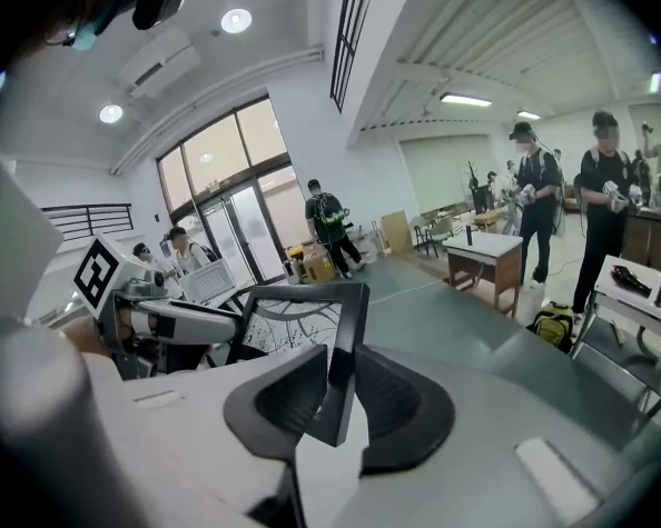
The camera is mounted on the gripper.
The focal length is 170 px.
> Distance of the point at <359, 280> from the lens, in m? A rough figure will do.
2.5m
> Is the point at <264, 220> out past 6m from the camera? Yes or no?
no
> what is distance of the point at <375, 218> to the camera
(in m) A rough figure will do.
3.5m
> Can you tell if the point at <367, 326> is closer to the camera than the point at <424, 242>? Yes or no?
yes
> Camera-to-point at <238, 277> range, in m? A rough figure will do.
4.0m
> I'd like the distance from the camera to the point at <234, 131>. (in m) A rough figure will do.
3.0m
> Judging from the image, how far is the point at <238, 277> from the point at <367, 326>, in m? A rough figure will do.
3.6m
